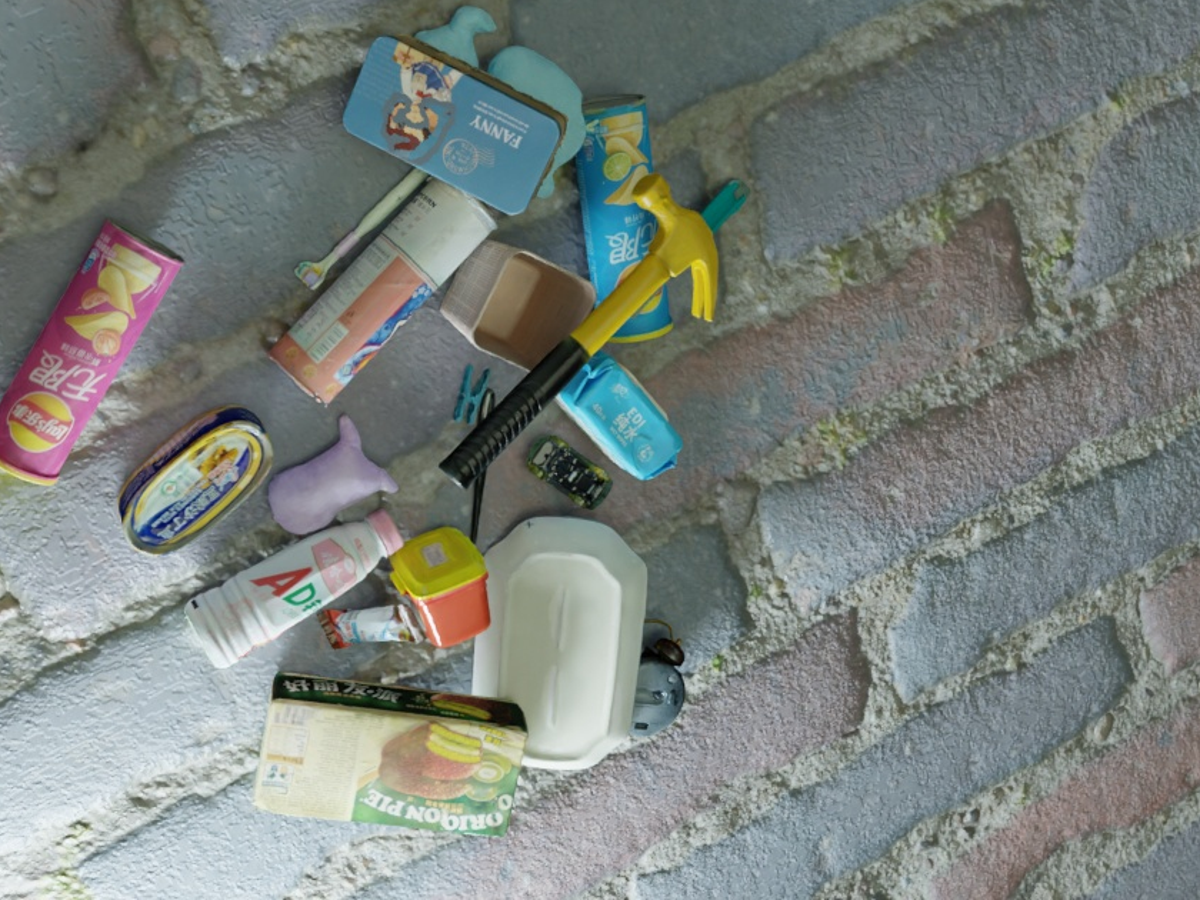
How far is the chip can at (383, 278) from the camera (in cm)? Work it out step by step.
Edges: (470, 197), (296, 383)
Physical span across the view ~ 21.6 cm
Span in pixels = sqrt((470 - 296)**2 + (383 - 197)**2) = 255 px
Focal length ~ 1310 px
Depth = focal length * physical span / span in pixels = 1310 * 21.6 / 255 = 111.0 cm
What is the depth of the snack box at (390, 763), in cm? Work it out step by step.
Edges: (261, 742), (519, 774)
Physical span across the view ~ 24.1 cm
Span in pixels = sqrt((519 - 261)**2 + (774 - 742)**2) = 260 px
Depth = focal length * physical span / span in pixels = 1310 * 24.1 / 260 = 121.4 cm
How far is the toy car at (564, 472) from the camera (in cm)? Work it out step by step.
Edges: (533, 444), (604, 498)
Physical span across the view ~ 8.5 cm
Span in pixels = sqrt((604 - 533)**2 + (498 - 444)**2) = 89 px
Depth = focal length * physical span / span in pixels = 1310 * 8.5 / 89 = 125.1 cm
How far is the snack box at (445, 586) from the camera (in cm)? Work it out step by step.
Edges: (415, 536), (476, 636)
Physical span across the view ~ 10.7 cm
Span in pixels = sqrt((476 - 415)**2 + (636 - 536)**2) = 117 px
Depth = focal length * physical span / span in pixels = 1310 * 10.7 / 117 = 119.8 cm
